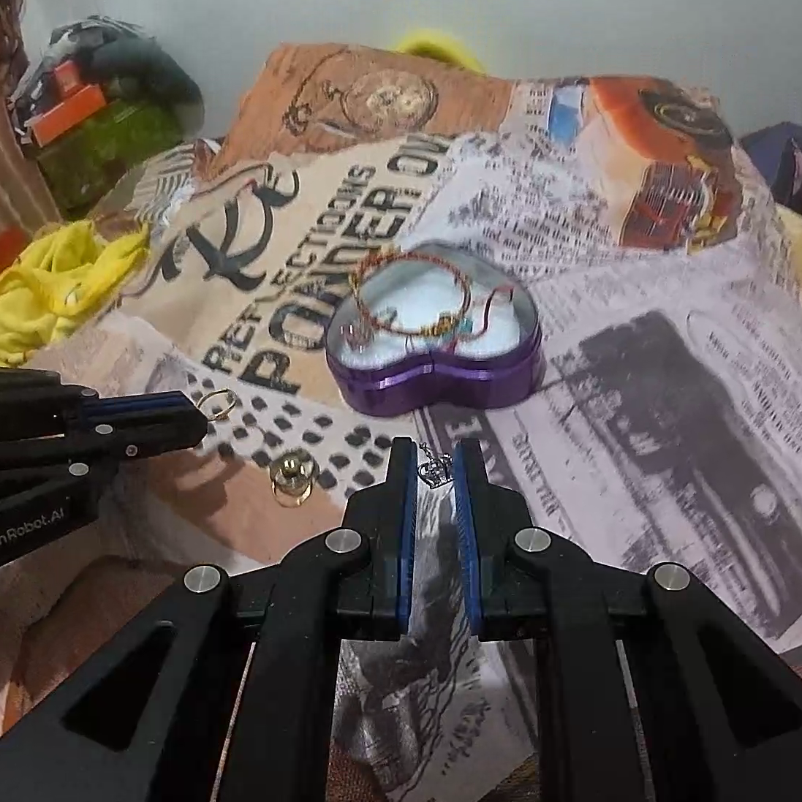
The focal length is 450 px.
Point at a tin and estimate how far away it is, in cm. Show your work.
Position in the image: (435, 364)
Opposite edges: (325, 335), (540, 319)
Apparent size = sqrt((540 - 325)^2 + (335 - 319)^2) = 216 px
Actual size ≈ 10.1 cm
Distance = focal length * actual size / apparent size = 450 * 10.1 / 216 = 21.0 cm
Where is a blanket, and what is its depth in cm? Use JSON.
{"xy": [698, 371], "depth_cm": 19.3}
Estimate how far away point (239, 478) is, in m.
0.189
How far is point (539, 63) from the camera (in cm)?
115.3
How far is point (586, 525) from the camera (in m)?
0.151
